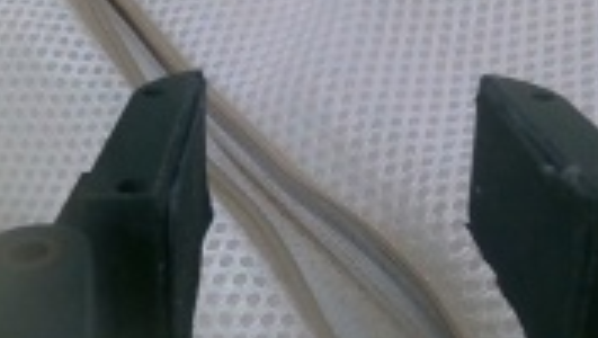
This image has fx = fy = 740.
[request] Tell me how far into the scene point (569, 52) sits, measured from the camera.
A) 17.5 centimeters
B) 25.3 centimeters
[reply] A
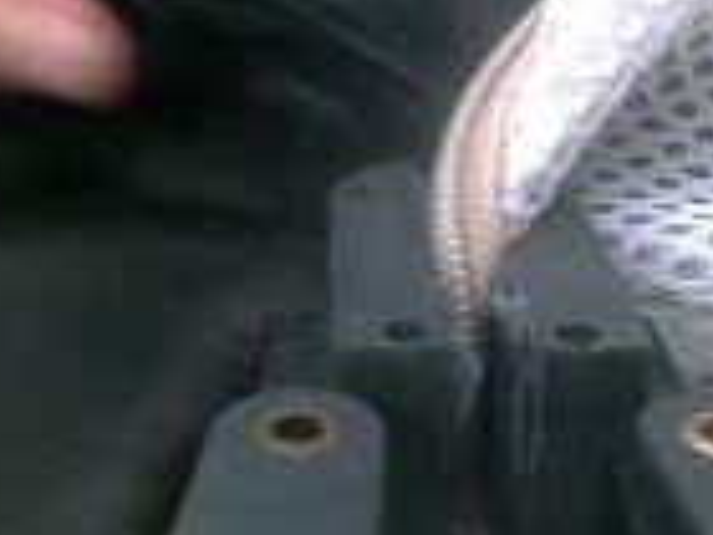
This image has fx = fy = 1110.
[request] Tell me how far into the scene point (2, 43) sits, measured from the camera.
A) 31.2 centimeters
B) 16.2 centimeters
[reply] B
